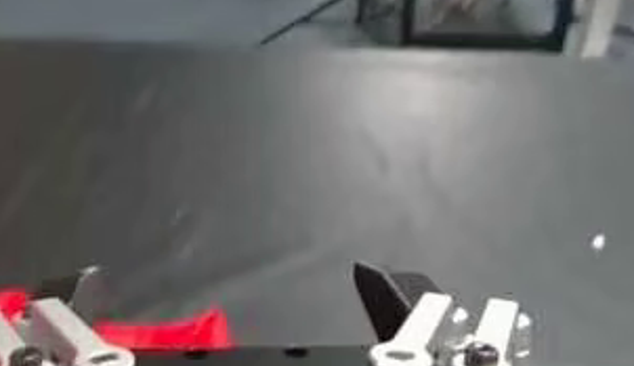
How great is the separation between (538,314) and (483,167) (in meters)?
0.130

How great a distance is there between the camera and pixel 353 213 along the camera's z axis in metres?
0.439

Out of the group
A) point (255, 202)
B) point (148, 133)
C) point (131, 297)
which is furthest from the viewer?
point (148, 133)

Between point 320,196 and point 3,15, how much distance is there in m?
2.781

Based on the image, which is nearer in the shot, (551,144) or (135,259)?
(135,259)

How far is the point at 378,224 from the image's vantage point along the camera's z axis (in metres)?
0.431

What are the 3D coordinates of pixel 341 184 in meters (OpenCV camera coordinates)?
(0.014, 0.000, 0.463)

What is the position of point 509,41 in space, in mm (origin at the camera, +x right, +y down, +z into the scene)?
(663, -503, 2538)

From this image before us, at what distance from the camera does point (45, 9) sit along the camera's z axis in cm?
282.1

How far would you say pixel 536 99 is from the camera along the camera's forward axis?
1.839ft

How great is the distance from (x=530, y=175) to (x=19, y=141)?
1.167 feet

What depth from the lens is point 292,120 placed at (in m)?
0.524

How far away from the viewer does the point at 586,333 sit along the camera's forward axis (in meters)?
0.373

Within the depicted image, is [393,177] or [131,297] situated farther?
[393,177]

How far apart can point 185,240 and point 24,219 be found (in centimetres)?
10.6

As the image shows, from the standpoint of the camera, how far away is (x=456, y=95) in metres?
0.563

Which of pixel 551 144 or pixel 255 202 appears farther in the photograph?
pixel 551 144

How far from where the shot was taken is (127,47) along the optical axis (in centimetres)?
62.0

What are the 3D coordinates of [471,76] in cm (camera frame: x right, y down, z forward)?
(12.4, -8.8, 59.0)

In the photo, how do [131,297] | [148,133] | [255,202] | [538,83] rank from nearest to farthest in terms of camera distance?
[131,297]
[255,202]
[148,133]
[538,83]

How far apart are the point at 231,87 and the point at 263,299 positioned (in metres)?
0.234

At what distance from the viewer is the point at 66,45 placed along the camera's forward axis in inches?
24.47

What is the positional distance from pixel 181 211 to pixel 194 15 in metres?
2.496
